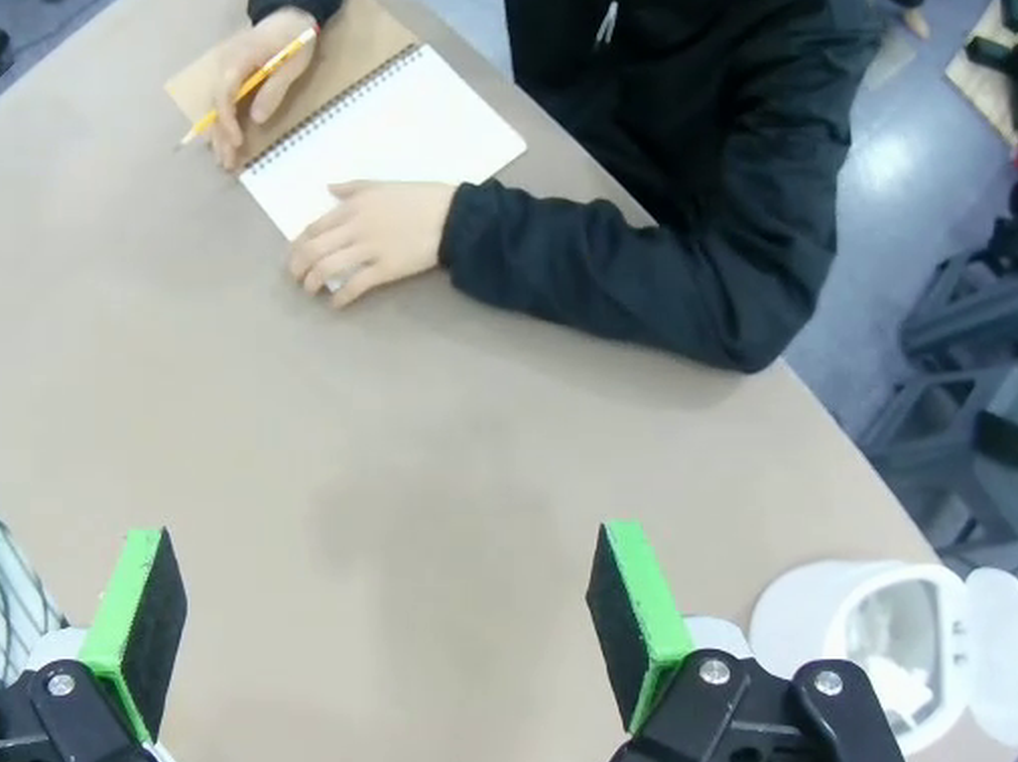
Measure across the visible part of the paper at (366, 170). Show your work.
Physical size ≈ 20.9 cm
Edges: (280, 229), (477, 95)
Apparent size = sqrt((477 - 280)^2 + (229 - 95)^2) = 238 px
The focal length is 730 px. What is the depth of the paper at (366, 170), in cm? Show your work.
Distance = focal length * physical size / apparent size = 730 * 20.9 / 238 = 64.1 cm
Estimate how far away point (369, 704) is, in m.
0.521
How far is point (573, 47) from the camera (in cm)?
69.8
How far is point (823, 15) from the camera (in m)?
0.432
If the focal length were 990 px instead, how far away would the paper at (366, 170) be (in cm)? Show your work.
Distance = focal length * physical size / apparent size = 990 * 20.9 / 238 = 86.9 cm
